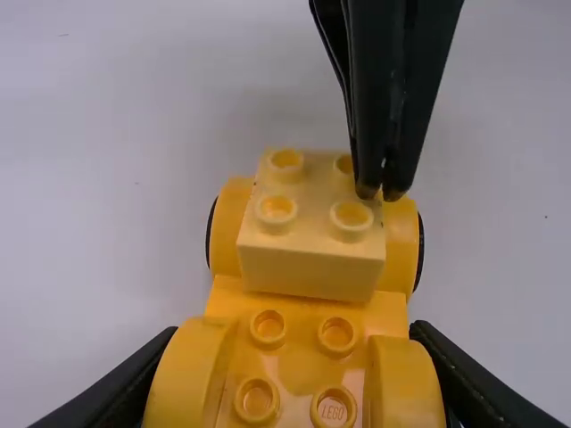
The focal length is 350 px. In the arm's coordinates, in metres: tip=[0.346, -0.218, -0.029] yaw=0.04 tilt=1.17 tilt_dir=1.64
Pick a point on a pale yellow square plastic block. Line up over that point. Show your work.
Pale yellow square plastic block: pixel (308, 273)
Going straight down, the gripper lands at: (294, 343)
Offset right in the image ≈ 0.004 m
Offset up in the image ≈ 0.008 m
Image right, in the arm's axes = (cos(yaw), sin(yaw)) = (cos(0.04), sin(0.04)) = (0.999, 0.040)
Image up, in the arm's axes = (-sin(yaw), cos(yaw)) = (-0.040, 0.999)
Move = offset right · image right + offset up · image up = 0.004 · (0.999, 0.040) + 0.008 · (-0.040, 0.999) = (0.004, 0.008) m
Target = tip + move = (0.346, -0.218) + (0.004, 0.008) = (0.350, -0.210) m
Length of the move = √(0.004² + 0.008²) = 0.009 m
Lined up to begin with (within 0.02 m)? 0.009 < 0.02, so yes
